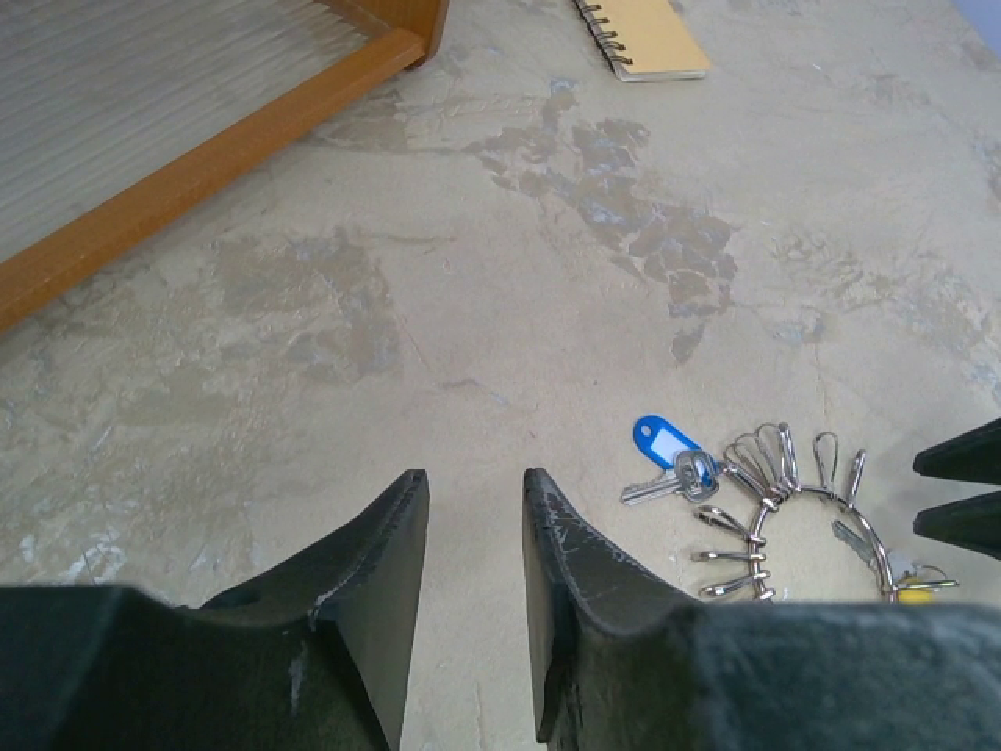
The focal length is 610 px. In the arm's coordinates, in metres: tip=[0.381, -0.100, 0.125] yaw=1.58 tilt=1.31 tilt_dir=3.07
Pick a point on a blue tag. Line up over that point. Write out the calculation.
Blue tag: pixel (659, 438)
Where the gripper would land: (408, 563)
Offset right in the picture ≈ 0.121 m
Offset up in the picture ≈ 0.066 m
Picture right, in the arm's axes = (cos(yaw), sin(yaw)) = (cos(1.58), sin(1.58)) = (-0.009, 1.000)
Picture up, in the arm's axes = (-sin(yaw), cos(yaw)) = (-1.000, -0.009)
Move = offset right * picture right + offset up * picture up = 0.121 * (-0.009, 1.000) + 0.066 * (-1.000, -0.009) = (-0.067, 0.120) m
Goal = tip + move = (0.381, -0.100) + (-0.067, 0.120) = (0.314, 0.020) m
Distance to move = sqrt((-0.067)^2 + 0.120^2) = 0.137 m
Lined up to begin with (within 0.02 m)? 0.137 >= 0.02, so no
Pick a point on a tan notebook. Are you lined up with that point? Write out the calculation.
Tan notebook: pixel (642, 35)
Where the gripper would land: (408, 563)
Offset right in the picture ≈ 0.135 m
Offset up in the picture ≈ 0.361 m
Picture right, in the arm's axes = (cos(yaw), sin(yaw)) = (cos(1.58), sin(1.58)) = (-0.009, 1.000)
Picture up, in the arm's axes = (-sin(yaw), cos(yaw)) = (-1.000, -0.009)
Move = offset right * picture right + offset up * picture up = 0.135 * (-0.009, 1.000) + 0.361 * (-1.000, -0.009) = (-0.362, 0.132) m
Goal = tip + move = (0.381, -0.100) + (-0.362, 0.132) = (0.019, 0.032) m
Distance to move = sqrt((-0.362)^2 + 0.132^2) = 0.385 m
Lined up (within 0.02 m)? 0.385 >= 0.02, so no
